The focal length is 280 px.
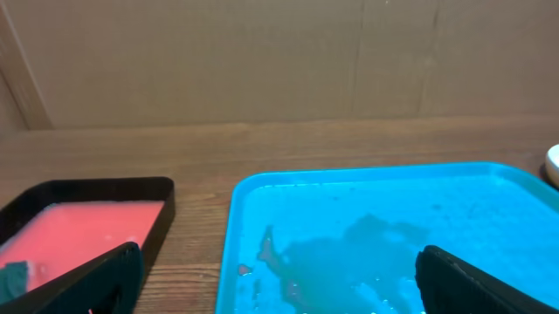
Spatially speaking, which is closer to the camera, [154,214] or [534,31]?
[154,214]

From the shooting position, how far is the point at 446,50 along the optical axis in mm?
562

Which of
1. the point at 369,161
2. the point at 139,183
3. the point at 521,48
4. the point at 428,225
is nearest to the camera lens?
the point at 428,225

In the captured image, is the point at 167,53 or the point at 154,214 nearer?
the point at 154,214

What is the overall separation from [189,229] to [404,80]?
1.675 ft

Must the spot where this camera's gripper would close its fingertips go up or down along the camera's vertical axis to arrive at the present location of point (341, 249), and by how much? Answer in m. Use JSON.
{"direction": "down", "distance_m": 0.066}

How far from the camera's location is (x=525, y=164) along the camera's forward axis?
1.455 feet

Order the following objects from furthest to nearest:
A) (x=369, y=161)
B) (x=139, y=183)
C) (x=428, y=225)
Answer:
(x=369, y=161) > (x=139, y=183) > (x=428, y=225)

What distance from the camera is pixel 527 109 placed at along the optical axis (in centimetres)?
62.8

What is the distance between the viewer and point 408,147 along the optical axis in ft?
1.634

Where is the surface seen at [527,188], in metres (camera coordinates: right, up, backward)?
(0.336, -0.042, -0.380)

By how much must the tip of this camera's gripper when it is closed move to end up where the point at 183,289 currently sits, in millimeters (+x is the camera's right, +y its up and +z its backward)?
(-92, -93, -177)

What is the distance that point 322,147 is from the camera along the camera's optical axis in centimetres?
50.7

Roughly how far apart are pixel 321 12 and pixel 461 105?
371 millimetres

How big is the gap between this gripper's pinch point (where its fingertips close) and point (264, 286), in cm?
19.6

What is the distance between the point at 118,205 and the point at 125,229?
0.052 meters

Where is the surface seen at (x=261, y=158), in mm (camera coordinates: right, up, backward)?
(-32, -1, -482)

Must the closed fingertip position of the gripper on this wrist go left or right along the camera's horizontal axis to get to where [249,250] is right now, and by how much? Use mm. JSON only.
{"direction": "left", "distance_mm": 32}

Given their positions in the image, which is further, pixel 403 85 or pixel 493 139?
pixel 403 85

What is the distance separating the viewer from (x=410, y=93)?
605 mm

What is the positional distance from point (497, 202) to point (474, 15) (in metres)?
0.381

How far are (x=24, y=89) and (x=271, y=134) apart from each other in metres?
0.523

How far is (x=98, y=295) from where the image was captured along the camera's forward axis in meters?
0.074

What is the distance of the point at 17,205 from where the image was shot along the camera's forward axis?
1.088 ft

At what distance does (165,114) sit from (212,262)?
1.368 ft

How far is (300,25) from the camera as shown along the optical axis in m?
0.535

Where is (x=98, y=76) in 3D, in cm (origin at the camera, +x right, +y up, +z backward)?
(-37.0, 16.6, -57.2)
